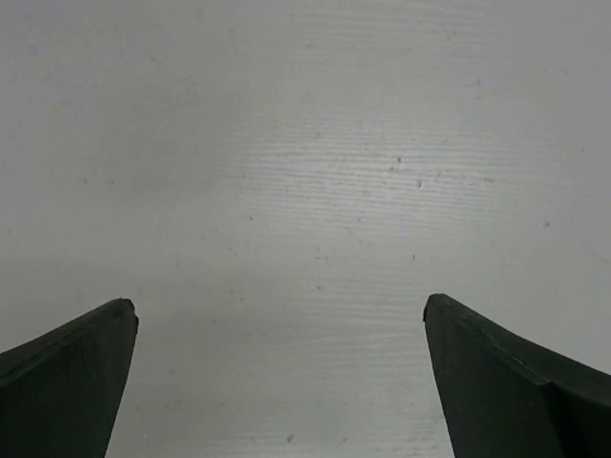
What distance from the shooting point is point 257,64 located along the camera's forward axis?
29.4 cm

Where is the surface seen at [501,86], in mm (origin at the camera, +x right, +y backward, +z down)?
(120, -311, -87)

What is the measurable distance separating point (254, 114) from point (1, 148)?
142 millimetres

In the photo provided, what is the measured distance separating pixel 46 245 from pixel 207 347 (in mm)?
107

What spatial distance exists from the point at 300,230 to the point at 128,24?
153 millimetres

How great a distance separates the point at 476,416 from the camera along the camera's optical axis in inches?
4.24

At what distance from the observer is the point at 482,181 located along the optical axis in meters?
0.31

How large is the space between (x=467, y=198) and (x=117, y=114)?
211 millimetres

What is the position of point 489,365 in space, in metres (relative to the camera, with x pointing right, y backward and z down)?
(0.036, -0.100, 0.027)

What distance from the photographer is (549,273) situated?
312 mm

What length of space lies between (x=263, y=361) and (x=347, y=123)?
0.15 m

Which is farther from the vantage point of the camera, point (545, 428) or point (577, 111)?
point (577, 111)

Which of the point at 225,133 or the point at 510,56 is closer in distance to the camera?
the point at 225,133

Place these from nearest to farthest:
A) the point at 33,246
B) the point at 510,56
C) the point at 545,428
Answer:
1. the point at 545,428
2. the point at 33,246
3. the point at 510,56

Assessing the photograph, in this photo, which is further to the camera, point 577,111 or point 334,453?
point 577,111

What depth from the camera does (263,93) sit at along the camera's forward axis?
11.60 inches

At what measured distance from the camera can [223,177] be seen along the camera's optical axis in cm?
29.1

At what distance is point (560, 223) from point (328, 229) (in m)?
0.14

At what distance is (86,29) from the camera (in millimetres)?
284

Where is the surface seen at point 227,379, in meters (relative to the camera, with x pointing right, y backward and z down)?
(-0.045, -0.289, 0.087)

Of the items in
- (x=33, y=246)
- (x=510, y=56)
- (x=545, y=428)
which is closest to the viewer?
(x=545, y=428)

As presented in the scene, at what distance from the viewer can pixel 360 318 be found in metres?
0.30

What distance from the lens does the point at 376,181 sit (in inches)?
11.85
